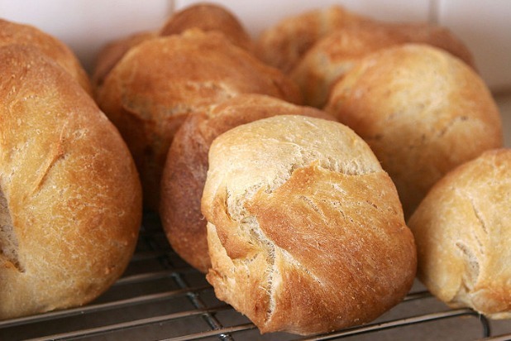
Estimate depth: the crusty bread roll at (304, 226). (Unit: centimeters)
From the lens, the crusty bread roll at (304, 226) is about 39.7 centimeters away.
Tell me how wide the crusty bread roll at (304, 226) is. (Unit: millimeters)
To grasp the crusty bread roll at (304, 226), the gripper must open about 81 millimeters.
